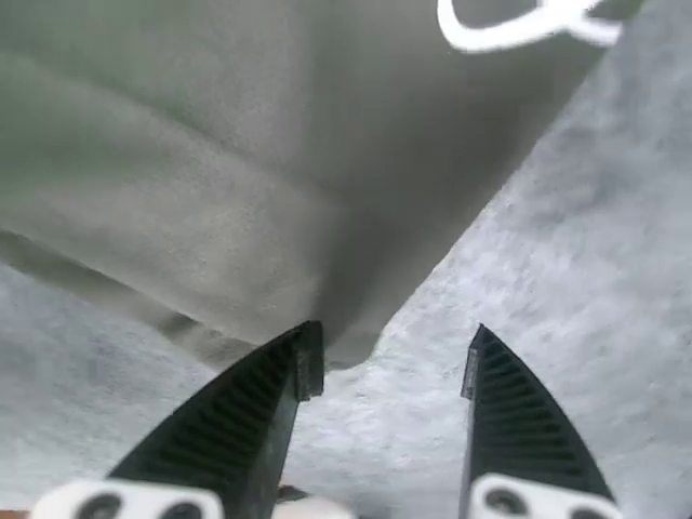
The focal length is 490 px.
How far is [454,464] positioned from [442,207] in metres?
0.141

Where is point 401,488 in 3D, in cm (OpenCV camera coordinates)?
(2.2, 11.1, 23.9)

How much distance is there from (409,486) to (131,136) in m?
0.199

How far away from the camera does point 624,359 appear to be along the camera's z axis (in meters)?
0.181

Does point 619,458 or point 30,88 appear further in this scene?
point 619,458

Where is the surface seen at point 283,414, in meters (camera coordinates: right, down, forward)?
(-0.016, 0.034, 0.107)

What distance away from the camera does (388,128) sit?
12.1 cm

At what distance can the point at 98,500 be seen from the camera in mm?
71

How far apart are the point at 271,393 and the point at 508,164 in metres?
0.082

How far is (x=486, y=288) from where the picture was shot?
157mm

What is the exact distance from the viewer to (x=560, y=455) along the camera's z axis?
83 millimetres

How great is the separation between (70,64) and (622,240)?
15.3 centimetres

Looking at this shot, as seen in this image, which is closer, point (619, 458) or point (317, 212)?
point (317, 212)

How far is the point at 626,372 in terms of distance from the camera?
0.609 feet

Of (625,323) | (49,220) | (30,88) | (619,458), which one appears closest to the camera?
(30,88)

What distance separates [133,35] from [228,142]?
30 millimetres

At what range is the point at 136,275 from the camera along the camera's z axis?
0.153m

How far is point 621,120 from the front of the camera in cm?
12.1

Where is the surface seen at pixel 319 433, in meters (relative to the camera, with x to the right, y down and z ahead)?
(-0.016, 0.074, 0.209)

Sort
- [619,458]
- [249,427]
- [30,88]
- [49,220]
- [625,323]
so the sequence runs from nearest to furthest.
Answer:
[249,427]
[30,88]
[49,220]
[625,323]
[619,458]

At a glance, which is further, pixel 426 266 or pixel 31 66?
pixel 426 266

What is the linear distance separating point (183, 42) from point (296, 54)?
2.5cm

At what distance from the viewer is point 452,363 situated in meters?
0.182
